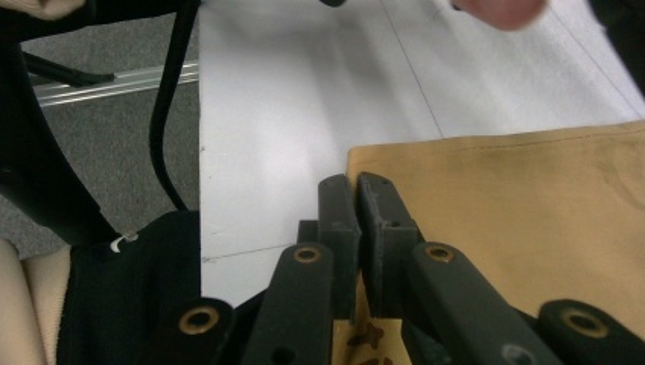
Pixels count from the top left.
[INFO] range to the spot at x=140, y=110: 96.3 cm
[INFO] straight-line distance the spot at x=140, y=110 to the spot at x=428, y=180: 104.0 cm
[INFO] closer to camera (the spot at x=19, y=196 vs the spot at x=189, y=81): The spot at x=19, y=196
[INFO] more distant of the spot at x=554, y=289 / the spot at x=610, y=171: The spot at x=610, y=171
